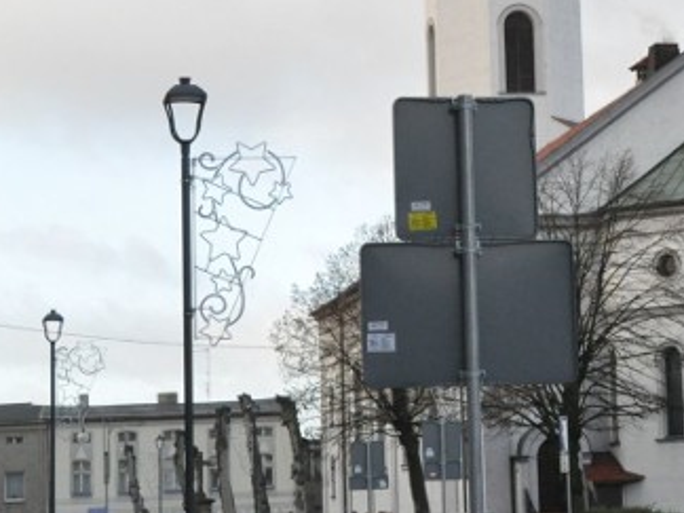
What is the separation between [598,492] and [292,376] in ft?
44.3

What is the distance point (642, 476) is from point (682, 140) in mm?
10927

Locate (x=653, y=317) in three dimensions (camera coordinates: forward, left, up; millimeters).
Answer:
(63804, -8960, -1776)

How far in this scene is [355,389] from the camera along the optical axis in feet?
200

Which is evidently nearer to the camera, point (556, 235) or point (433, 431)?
point (433, 431)

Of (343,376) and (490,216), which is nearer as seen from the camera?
(490,216)

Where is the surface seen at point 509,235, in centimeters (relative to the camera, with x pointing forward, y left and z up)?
(895, -67, 8)

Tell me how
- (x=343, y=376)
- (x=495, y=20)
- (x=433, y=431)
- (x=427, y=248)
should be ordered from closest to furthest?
(x=427, y=248) → (x=433, y=431) → (x=343, y=376) → (x=495, y=20)

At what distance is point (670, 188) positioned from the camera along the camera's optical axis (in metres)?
65.7

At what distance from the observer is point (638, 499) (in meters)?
65.0

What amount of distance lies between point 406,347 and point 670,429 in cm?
5718

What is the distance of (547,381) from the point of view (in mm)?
9201

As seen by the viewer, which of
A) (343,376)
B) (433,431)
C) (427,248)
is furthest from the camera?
(343,376)

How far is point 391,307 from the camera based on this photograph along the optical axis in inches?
349

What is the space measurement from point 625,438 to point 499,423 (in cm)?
718

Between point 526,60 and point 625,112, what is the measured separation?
17.5 feet

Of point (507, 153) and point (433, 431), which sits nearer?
point (507, 153)

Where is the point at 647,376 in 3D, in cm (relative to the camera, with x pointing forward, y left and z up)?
(6501, -894, -354)

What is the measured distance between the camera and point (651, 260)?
2551 inches

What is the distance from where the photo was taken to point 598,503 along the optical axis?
213 ft

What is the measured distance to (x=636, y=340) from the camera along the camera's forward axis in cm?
5998

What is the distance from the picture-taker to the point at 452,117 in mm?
9047

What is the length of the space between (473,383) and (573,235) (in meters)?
53.9
